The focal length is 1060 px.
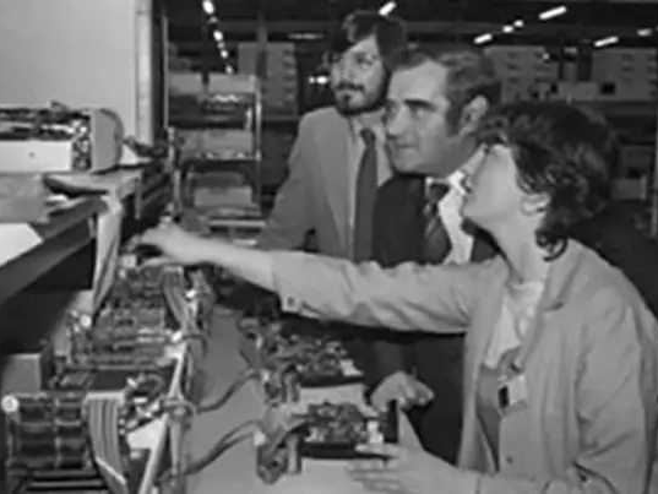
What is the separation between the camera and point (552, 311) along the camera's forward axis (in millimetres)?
1704

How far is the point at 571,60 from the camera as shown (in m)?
5.90

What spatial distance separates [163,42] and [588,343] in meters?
2.80

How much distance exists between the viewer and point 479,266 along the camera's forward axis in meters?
2.11

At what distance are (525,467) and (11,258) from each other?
104 centimetres

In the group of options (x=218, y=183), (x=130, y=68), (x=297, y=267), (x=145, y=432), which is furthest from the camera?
(x=218, y=183)

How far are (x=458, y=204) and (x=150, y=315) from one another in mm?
737

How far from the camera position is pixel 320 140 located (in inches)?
128

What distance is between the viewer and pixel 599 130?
5.81 ft

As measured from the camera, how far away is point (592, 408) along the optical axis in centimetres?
160

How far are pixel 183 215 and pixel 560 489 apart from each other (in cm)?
242

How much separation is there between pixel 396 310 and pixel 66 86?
1010 millimetres

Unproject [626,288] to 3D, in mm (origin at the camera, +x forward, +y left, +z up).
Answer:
(1736, -486, -68)

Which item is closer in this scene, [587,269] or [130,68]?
[587,269]

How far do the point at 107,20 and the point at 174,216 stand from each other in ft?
3.26

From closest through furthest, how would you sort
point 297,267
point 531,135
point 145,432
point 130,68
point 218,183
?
point 145,432 → point 531,135 → point 297,267 → point 130,68 → point 218,183

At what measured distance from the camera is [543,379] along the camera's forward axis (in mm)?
1676

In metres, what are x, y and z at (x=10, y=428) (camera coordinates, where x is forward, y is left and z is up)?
(1.24, 0.37, -0.21)

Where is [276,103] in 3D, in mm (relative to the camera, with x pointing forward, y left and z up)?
(5568, 277, 753)

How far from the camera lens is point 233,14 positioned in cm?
602

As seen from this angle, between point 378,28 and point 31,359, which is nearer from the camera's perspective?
point 31,359

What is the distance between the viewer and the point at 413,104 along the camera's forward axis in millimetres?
2382

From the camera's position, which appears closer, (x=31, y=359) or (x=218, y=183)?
(x=31, y=359)
